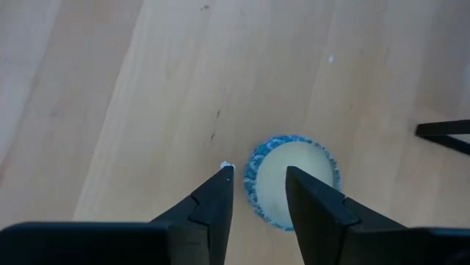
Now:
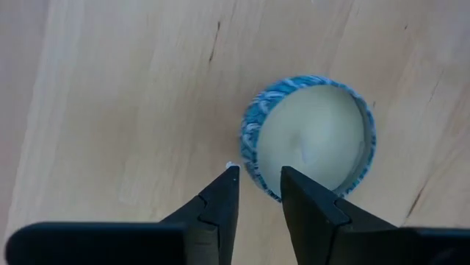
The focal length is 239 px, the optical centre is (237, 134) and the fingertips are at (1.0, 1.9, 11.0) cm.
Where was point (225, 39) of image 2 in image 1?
[223, 120]
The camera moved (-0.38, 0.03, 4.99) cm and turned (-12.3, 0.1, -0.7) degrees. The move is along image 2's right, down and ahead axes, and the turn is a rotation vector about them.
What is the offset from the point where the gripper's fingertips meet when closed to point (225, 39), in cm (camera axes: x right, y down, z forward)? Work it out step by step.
Match in image 1: (223, 120)
Lens distortion: small
With the camera's turn undone = (223, 120) rotated by (12.3, -0.1, 0.7) degrees = (223, 67)
Parallax in y = 67 - 39 = 28 px
Pixels from centre = 67 - 134 = -67 px
Depth = (focal length * move down - pixels from centre * move ahead) / parallax = (239 * 0.03 - (-67) * 4.99) / 28 = (7.17 - (-334.33)) / 28 = 341.5 / 28 = 12.2 cm
Right of the camera = (x - centre x) * depth / focal length = (225 - 237) * 12.2 / 239 = -0.6 cm
Down from the camera = (y - centre y) * depth / focal length = (39 - 134) * 12.2 / 239 = -4.8 cm
From the fingertips = (right, down, depth) - fingertips = (-0.6, -4.8, 12.2) - (1.0, 1.9, 11.0) = (-1.6, -6.7, 1.2) cm
Would closing now pinch that exact spot? no
